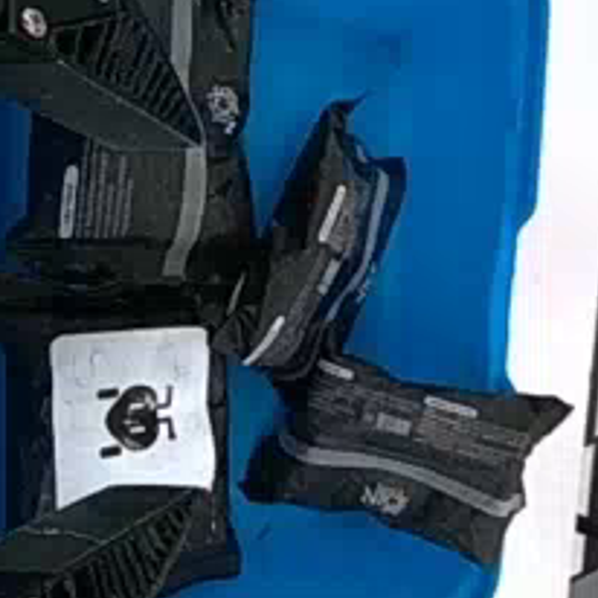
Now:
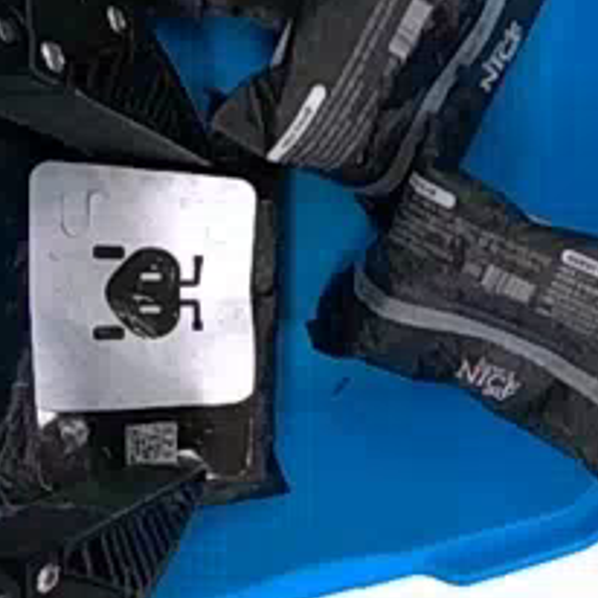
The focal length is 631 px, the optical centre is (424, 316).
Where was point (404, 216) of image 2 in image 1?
[318, 388]
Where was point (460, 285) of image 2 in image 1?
[361, 430]
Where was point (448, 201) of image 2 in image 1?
[348, 375]
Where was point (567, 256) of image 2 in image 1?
[429, 400]
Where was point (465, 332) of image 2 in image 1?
[365, 465]
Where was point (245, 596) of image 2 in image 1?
out of view
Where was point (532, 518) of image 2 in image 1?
out of view
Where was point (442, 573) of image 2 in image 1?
out of view
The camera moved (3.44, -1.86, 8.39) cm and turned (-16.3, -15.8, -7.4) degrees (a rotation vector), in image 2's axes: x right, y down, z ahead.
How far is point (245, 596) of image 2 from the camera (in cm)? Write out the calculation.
Same point in image 1: out of view, so can't triangulate
Depth by eye ≈ 18.5 cm
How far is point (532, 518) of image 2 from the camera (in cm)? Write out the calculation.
Same point in image 1: out of view, so can't triangulate
Depth by eye ≈ 22.6 cm
